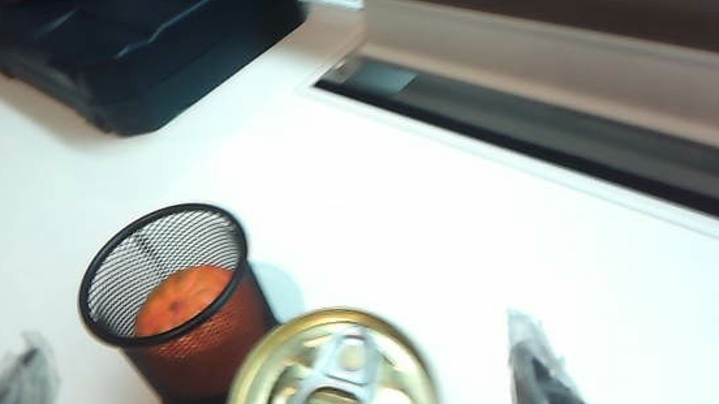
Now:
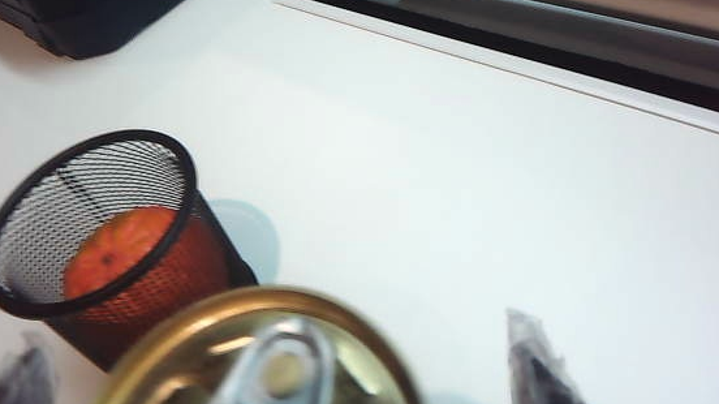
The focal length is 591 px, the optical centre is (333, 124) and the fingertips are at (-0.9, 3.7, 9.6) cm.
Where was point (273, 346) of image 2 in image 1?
[343, 342]
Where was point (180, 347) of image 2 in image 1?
[287, 341]
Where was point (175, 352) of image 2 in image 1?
[285, 344]
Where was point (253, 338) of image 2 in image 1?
[330, 337]
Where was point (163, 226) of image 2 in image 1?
[218, 281]
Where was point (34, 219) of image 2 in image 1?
[114, 273]
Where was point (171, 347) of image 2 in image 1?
[282, 341]
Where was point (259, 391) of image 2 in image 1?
[338, 366]
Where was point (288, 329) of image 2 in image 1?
[351, 332]
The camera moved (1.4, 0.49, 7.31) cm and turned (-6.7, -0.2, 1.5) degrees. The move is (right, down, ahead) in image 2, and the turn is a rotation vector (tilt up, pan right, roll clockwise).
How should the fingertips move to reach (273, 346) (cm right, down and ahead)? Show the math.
In image 1: (343, 342)
Lens distortion: small
With the camera's turn undone = (343, 342) rotated by (6.7, 0.2, -1.5) degrees = (349, 266)
Shift in y = 266 − 346 = -80 px
Pixels from centre = 266 − 124 = 142 px
Depth = (focal length × move down − pixels from centre × move ahead) ÷ shift = (591 × 0.49 − 142 × 7.31) ÷ (-80) = (289.59 − 1038.02) ÷ (-80) = -748.43 ÷ (-80) = 9.4 cm
Right of the camera = (x − centre x) × depth ÷ focal length = (273 − 333) × 9.4 ÷ 591 = -1.0 cm
Down from the camera = (y − centre y) × depth ÷ focal length = (346 − 124) × 9.4 ÷ 591 = 3.5 cm
Offset = (right, down, depth) − fingertips = (-1.0, 3.5, 9.4) − (-0.9, 3.7, 9.6) = (-0.1, -0.2, -0.2) cm
Between the fingers? yes
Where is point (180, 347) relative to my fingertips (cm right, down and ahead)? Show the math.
In image 1: (287, 341)
Lens distortion: small
With the camera's turn undone = (287, 341) rotated by (6.7, 0.2, -1.5) degrees = (295, 266)
Shift in x = 295 − 180 = 115 px
Pixels from centre = 295 − 333 = -38 px
Depth = (focal length × move right − pixels from centre × move ahead) ÷ shift = (591 × 1.4 − (-38) × 7.31) ÷ 115 = (827.4 − (-277.78)) ÷ 115 = 1105.18 ÷ 115 = 9.6 cm
Right of the camera = (x − centre x) × depth ÷ focal length = (180 − 333) × 9.6 ÷ 591 = -2.5 cm
Down from the camera = (y − centre y) × depth ÷ focal length = (347 − 124) × 9.6 ÷ 591 = 3.6 cm
Offset = (right, down, depth) − fingertips = (-2.5, 3.6, 9.6) − (-0.9, 3.7, 9.6) = (-1.6, -0.1, 0.0) cm
Between the fingers? yes
